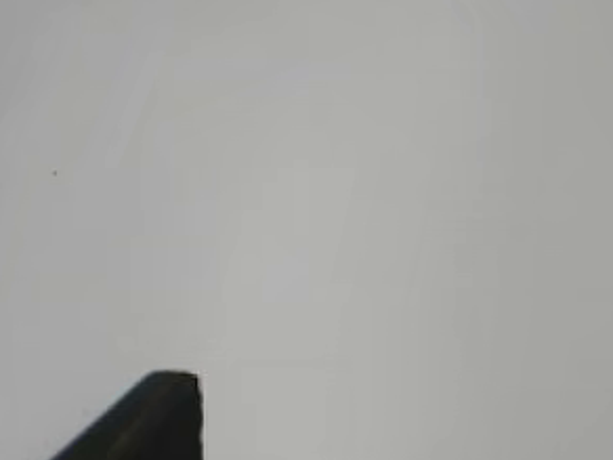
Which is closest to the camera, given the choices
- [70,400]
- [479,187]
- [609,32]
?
[70,400]

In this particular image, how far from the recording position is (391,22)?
1.654 ft

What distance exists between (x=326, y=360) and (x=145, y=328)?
0.071 m

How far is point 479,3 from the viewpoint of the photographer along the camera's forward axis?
509 millimetres

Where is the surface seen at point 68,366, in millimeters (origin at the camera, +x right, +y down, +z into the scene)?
(-88, 51, 404)

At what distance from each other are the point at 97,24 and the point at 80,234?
12.2cm

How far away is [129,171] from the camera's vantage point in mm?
457

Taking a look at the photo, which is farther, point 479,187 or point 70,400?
point 479,187

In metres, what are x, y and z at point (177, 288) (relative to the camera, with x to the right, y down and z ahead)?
(-0.051, 0.023, 0.421)

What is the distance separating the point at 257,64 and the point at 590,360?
0.210 metres

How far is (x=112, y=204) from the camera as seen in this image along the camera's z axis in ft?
1.466

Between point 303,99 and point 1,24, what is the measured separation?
0.151m

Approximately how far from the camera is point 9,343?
1.347 feet

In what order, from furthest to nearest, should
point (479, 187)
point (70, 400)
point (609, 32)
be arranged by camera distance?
point (609, 32), point (479, 187), point (70, 400)

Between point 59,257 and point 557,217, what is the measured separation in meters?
0.205

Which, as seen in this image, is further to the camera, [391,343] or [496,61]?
[496,61]

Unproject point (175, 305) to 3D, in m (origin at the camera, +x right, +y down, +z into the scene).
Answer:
(-0.051, 0.030, 0.417)

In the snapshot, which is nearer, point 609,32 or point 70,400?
point 70,400

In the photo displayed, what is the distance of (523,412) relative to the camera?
380mm

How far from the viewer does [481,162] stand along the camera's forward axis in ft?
1.479

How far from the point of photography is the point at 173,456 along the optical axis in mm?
109

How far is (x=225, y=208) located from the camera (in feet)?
1.452

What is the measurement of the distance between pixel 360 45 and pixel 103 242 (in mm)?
154
